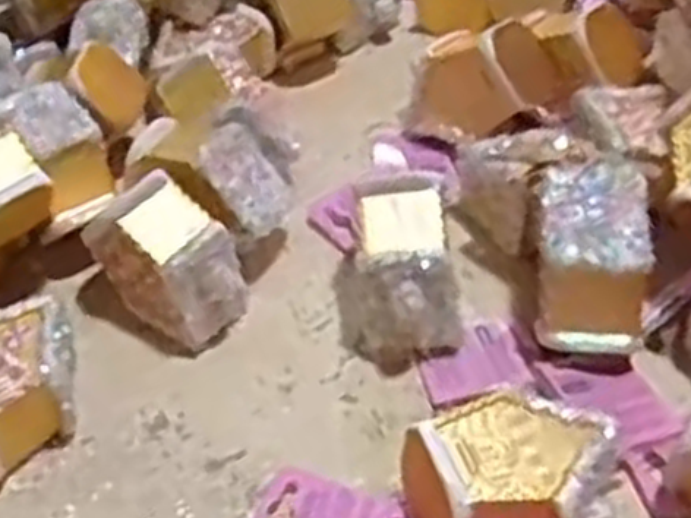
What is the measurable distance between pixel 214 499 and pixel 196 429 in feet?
0.125

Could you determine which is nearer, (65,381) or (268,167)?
(65,381)

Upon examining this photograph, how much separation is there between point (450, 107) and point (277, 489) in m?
0.256

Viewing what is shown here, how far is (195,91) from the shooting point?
0.636m

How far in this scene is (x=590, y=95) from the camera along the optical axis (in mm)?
644

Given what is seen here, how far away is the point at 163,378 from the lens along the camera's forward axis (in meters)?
0.567

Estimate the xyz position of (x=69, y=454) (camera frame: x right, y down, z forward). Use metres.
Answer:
(-0.131, 0.093, 0.539)

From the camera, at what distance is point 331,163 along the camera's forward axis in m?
0.684

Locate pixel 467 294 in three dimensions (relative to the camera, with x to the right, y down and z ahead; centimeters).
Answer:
(6.3, 1.8, 60.5)

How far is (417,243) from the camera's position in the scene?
0.552 m

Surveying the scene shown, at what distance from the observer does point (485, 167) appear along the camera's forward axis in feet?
1.991

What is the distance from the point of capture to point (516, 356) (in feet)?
1.871

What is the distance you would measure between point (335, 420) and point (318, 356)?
0.039m

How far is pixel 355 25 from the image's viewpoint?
0.741 m

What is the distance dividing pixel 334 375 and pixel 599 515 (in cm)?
14.8

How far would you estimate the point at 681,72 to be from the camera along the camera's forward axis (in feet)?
2.083

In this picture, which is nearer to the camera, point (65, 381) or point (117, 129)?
point (65, 381)

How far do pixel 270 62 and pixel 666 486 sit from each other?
35.7cm

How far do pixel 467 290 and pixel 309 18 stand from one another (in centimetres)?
21.8

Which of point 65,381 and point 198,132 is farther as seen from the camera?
point 198,132

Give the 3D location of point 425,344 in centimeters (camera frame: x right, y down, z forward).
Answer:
(3.8, 4.1, 56.2)
